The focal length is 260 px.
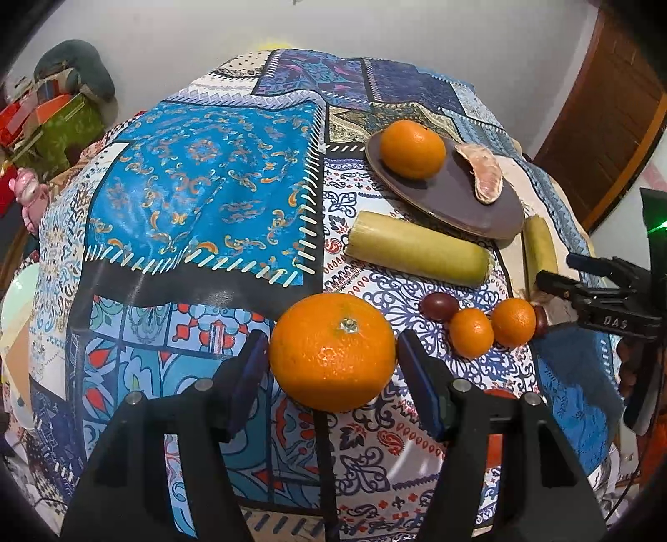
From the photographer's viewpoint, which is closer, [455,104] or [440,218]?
[440,218]

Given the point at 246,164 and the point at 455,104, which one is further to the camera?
the point at 455,104

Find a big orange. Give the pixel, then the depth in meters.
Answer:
(332,351), 0.098 meters

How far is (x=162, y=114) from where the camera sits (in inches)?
8.92

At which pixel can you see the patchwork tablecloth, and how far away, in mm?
(200, 188), 192 mm

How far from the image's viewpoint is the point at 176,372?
0.116m

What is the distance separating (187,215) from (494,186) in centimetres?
31.2

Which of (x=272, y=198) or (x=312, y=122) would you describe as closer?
(x=272, y=198)

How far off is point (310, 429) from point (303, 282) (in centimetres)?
9.3

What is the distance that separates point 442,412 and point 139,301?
0.200 meters

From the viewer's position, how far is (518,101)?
1179mm

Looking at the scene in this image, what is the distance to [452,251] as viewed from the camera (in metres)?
0.168

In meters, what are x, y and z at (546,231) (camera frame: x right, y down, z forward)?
(0.228, -0.040, 0.204)

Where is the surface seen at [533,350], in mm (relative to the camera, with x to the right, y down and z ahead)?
(161, 66, 152)

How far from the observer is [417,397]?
0.273 feet

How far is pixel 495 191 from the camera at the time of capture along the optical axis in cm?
23.9

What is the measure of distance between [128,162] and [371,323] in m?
0.252

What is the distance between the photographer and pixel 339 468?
99 millimetres

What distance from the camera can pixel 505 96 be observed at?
1.160 metres
